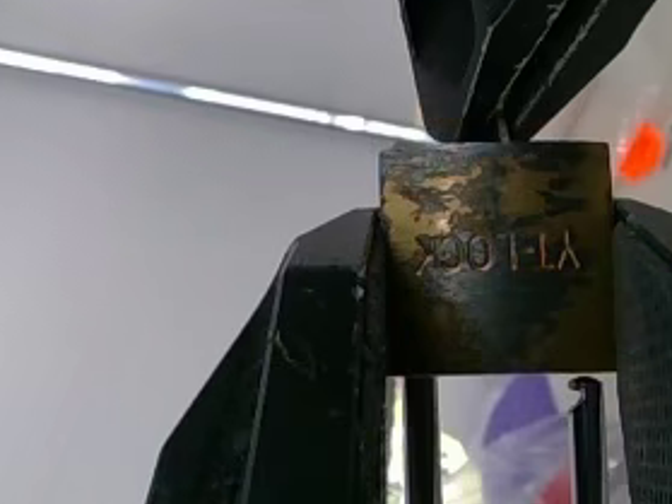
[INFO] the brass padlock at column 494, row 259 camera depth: 10cm
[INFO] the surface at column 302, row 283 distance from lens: 8cm
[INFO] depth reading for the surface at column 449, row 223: 10cm
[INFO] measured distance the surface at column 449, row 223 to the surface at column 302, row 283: 2cm
